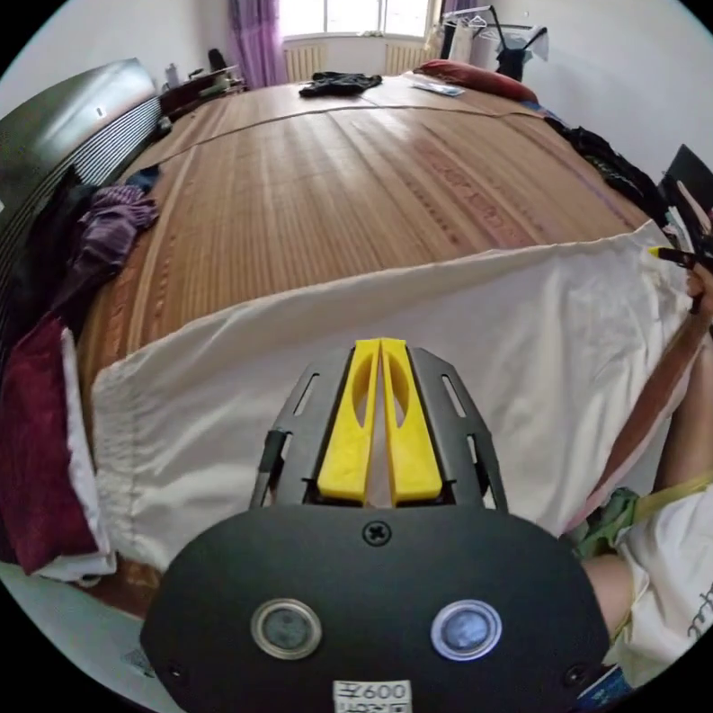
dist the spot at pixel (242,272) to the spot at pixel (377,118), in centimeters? About 95 cm.
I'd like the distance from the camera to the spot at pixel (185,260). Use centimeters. Roughly 46 cm from the viewpoint.
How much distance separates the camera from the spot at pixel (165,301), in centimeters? Maybe 42 cm.
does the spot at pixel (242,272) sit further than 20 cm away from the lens Yes
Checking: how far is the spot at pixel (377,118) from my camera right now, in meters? Around 0.78 m.
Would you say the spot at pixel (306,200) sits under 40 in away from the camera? Yes
